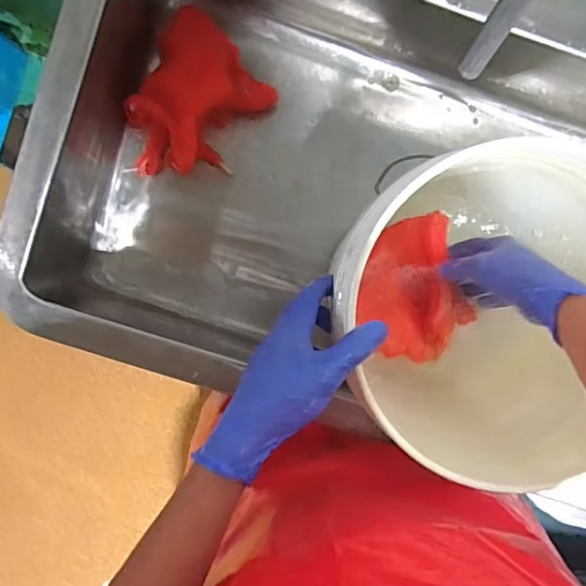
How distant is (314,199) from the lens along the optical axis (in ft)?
2.48

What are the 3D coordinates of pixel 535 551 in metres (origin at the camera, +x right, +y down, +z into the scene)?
(0.178, 0.190, 0.396)

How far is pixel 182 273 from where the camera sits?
0.76 metres

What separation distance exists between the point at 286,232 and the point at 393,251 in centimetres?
17.8

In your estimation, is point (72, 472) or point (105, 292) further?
point (72, 472)

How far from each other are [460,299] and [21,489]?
1.41 meters

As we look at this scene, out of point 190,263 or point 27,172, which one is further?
point 190,263

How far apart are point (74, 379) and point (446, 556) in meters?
1.32

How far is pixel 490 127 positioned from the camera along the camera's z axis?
753mm

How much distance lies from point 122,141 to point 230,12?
237mm

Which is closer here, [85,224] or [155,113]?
[155,113]

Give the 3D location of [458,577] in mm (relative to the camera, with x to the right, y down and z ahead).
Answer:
(98, 169, 321)

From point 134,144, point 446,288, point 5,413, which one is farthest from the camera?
point 5,413

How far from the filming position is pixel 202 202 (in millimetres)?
747

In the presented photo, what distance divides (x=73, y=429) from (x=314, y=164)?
113.7 centimetres

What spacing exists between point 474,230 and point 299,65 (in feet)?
1.05

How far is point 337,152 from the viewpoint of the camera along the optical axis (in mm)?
753

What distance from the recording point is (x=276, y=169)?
28.85 inches

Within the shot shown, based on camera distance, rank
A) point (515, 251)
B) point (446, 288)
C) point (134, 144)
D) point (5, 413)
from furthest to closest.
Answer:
point (5, 413) > point (134, 144) > point (446, 288) > point (515, 251)

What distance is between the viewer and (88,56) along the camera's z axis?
55.1cm

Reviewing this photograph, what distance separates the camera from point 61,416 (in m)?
1.49

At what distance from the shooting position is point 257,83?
700 millimetres

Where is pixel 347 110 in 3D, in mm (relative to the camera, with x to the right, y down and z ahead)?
(76, -255, 746)
